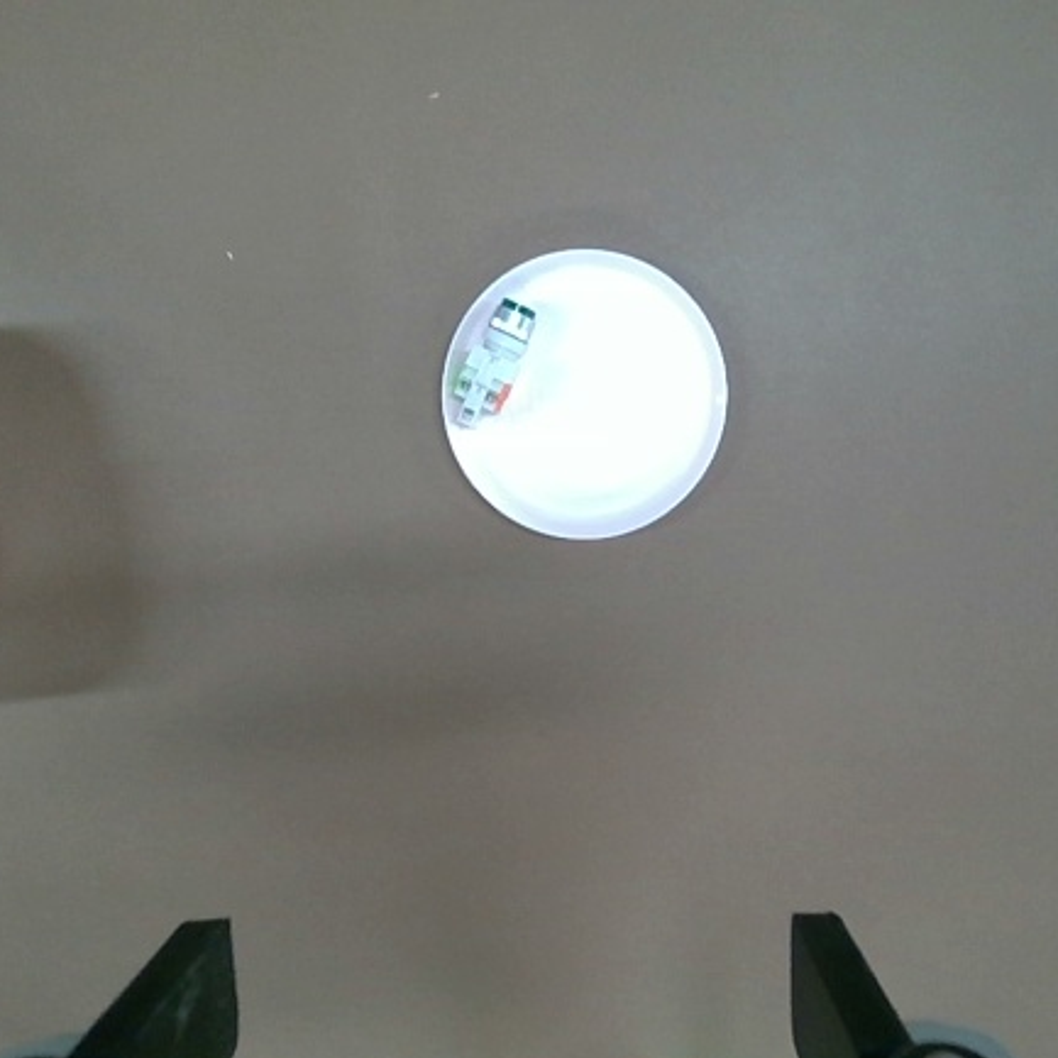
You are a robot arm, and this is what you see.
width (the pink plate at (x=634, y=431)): 18.6 cm.
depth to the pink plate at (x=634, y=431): 62.7 cm.
